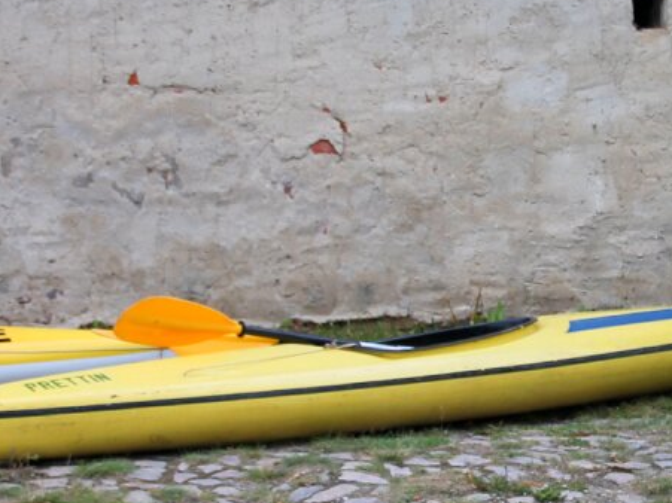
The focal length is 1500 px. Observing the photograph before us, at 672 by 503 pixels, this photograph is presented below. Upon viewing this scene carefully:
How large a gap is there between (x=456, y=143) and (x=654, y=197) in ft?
3.73

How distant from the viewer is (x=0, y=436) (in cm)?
565

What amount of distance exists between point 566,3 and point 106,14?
2.41 metres

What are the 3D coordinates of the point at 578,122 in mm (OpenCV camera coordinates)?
(1307, -696, 8011)

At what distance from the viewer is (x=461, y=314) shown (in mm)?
7939

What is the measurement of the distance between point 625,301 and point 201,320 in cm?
255

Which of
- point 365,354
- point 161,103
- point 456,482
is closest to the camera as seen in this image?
point 456,482

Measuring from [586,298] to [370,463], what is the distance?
9.12 feet

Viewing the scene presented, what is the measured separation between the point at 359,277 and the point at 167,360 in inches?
71.5

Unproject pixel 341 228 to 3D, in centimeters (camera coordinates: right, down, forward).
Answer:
(3, -12, 788)

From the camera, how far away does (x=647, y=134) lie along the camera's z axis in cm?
805

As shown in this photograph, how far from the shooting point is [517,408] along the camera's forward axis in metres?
6.42

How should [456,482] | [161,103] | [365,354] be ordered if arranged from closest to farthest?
[456,482] < [365,354] < [161,103]

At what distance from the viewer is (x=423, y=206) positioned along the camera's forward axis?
7928mm

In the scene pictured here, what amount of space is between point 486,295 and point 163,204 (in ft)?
5.76

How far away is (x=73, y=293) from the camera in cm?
772

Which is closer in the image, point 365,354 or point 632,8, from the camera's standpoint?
point 365,354

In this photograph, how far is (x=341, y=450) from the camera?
19.2 ft

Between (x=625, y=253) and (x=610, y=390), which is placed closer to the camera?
(x=610, y=390)

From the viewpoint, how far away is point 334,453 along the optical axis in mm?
5801

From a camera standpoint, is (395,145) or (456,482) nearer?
(456,482)

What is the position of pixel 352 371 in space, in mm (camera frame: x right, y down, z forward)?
(68, 492, 6158)

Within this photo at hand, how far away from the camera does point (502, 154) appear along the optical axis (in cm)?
797
